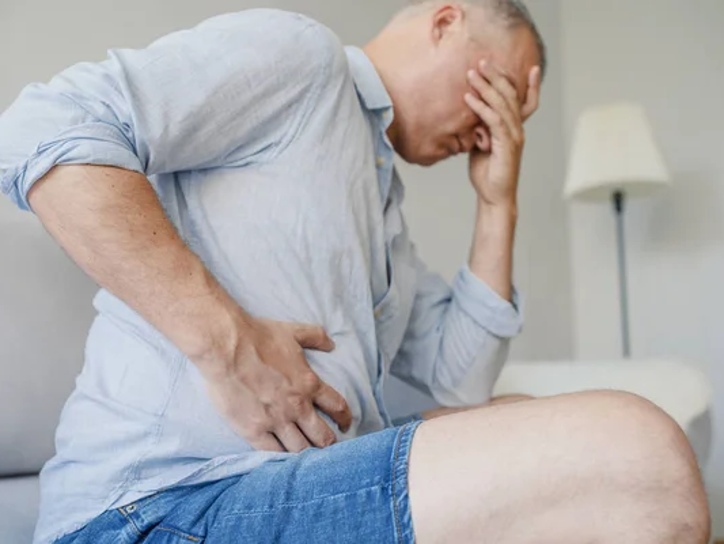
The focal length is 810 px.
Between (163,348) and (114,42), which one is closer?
(163,348)

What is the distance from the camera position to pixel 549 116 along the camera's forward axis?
288 cm

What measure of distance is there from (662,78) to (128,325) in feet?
8.22

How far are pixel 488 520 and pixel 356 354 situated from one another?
322mm

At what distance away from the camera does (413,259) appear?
1.24 meters

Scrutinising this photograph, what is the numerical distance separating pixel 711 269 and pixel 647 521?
2356 mm

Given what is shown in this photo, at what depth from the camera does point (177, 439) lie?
722mm

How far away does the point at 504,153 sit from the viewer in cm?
122

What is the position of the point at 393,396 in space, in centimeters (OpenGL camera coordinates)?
(5, -22, -141)

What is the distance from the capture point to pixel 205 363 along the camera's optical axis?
2.38 ft

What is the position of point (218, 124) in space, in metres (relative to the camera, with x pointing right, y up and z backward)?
(-0.14, 0.15, -0.80)

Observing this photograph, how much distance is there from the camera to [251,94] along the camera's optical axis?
819 millimetres

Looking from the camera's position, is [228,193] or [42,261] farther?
[42,261]

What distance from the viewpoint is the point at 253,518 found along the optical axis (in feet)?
2.04

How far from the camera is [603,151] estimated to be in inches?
98.2

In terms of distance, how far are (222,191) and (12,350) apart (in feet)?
1.33

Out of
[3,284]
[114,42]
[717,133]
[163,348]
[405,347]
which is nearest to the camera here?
[163,348]

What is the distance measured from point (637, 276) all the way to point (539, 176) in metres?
0.48

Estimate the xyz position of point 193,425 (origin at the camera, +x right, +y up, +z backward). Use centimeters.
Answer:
(-15, -14, -73)

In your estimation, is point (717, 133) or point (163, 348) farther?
point (717, 133)

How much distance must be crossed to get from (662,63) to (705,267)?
0.73 m

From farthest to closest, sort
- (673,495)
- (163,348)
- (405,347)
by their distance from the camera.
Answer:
(405,347) → (163,348) → (673,495)

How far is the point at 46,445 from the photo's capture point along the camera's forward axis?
1.04m
